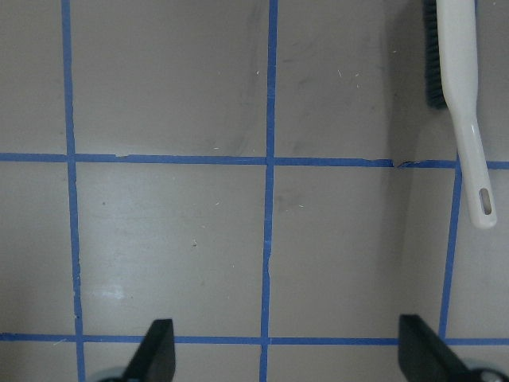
| the brush handle at pixel (455, 13) forward offset from the jaw tips along the approach axis | 25.2cm |
| the brush handle at pixel (455, 13) lateral position vs fingertips | 19.5cm to the right |
| the brush handle at pixel (455, 13) up/down offset (gripper frame) | 22.0cm up |
